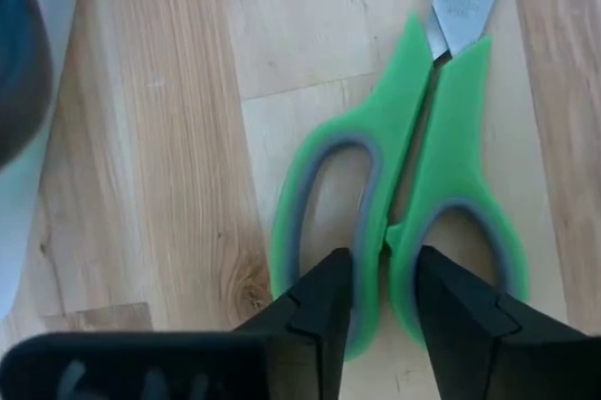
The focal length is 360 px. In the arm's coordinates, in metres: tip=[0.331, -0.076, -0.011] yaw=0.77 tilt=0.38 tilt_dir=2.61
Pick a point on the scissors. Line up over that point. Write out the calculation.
Scissors: pixel (375, 126)
Going straight down, the gripper lands at: (385, 265)
Gap right in the picture ≈ -0.003 m
Gap up in the picture ≈ 0.040 m
Picture right, in the arm's axes = (cos(yaw), sin(yaw)) = (cos(0.77), sin(0.77)) = (0.718, 0.696)
Picture up, in the arm's axes = (-sin(yaw), cos(yaw)) = (-0.696, 0.718)
Move = gap right × picture right + gap up × picture up = -0.003 × (0.718, 0.696) + 0.040 × (-0.696, 0.718) = (-0.030, 0.027) m
Target = tip + move = (0.331, -0.076) + (-0.030, 0.027) = (0.301, -0.049) m
Length of the move = √((-0.030)² + 0.027²) = 0.040 m
Already lined up (within 0.02 m)? 0.040 ≥ 0.02, so no
